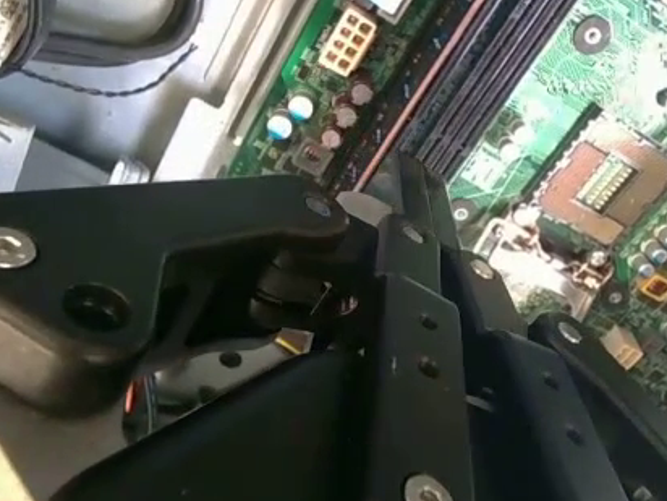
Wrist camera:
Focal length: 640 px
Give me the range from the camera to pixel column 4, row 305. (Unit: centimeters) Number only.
6.6

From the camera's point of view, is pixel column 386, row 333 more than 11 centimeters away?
No.

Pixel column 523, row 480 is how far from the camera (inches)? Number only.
3.0

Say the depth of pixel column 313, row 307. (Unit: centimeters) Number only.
11.1

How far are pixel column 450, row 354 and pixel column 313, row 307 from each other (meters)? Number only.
0.031

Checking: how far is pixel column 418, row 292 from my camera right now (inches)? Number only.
3.8

